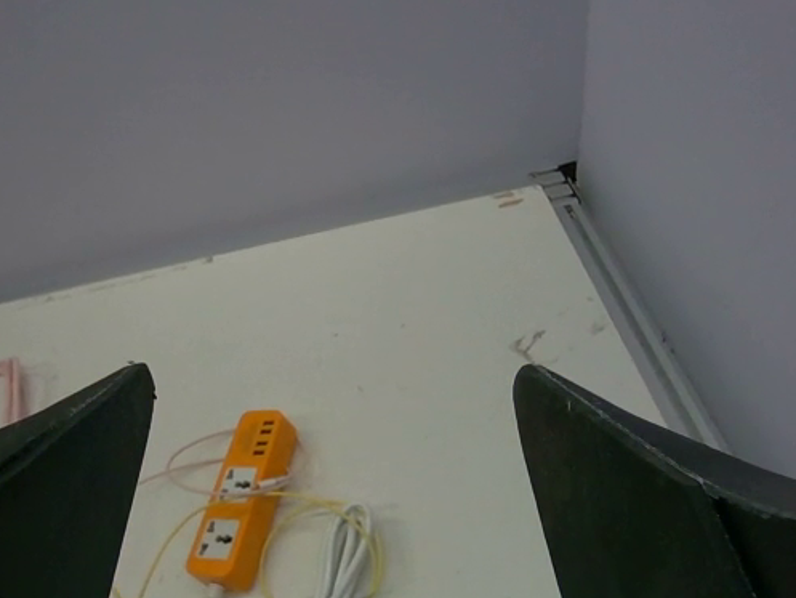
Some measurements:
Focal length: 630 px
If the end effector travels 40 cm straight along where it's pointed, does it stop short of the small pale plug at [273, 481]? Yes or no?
no
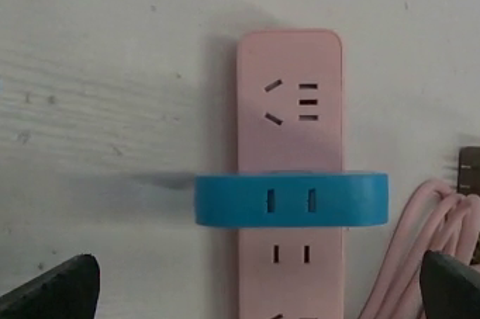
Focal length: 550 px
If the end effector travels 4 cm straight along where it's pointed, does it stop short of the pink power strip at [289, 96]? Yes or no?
yes
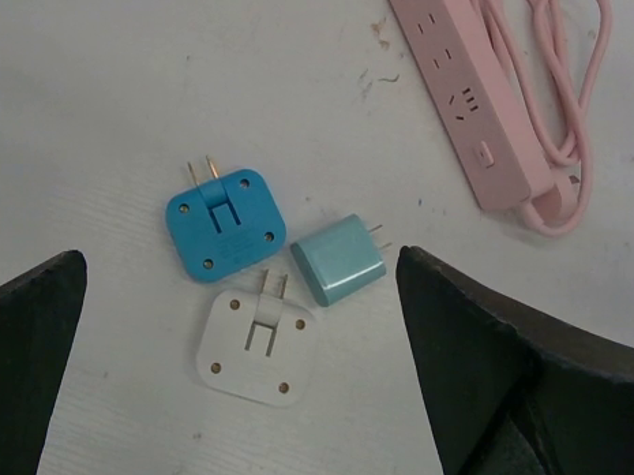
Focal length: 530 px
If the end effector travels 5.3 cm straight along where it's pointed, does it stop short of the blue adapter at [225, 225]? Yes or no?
yes
